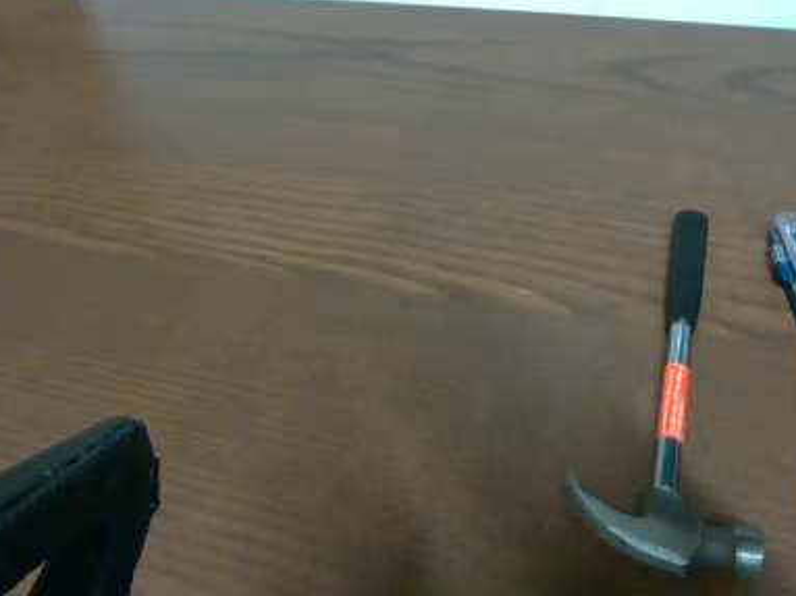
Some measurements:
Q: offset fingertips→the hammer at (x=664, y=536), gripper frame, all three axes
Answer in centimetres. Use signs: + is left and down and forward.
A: -5.6, 10.9, 7.6
